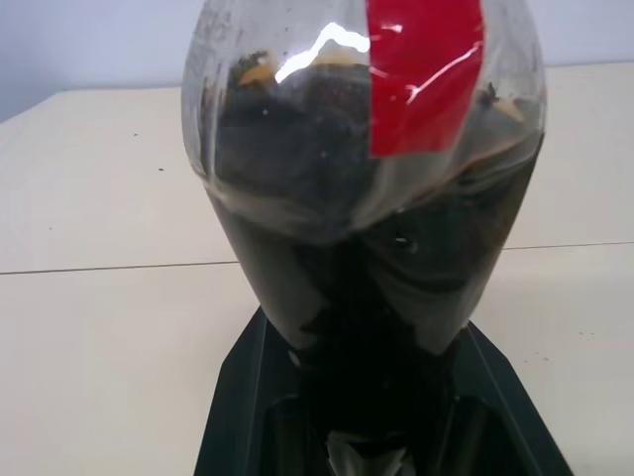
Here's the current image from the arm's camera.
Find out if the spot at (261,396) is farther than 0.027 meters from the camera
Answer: yes
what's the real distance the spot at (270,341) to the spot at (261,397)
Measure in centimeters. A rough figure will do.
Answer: 1 centimeter
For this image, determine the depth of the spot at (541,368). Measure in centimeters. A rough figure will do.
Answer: 14 centimeters
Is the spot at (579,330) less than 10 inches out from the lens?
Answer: yes
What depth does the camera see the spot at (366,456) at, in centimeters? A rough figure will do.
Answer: 7 centimeters
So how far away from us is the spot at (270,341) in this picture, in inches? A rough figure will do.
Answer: 3 inches
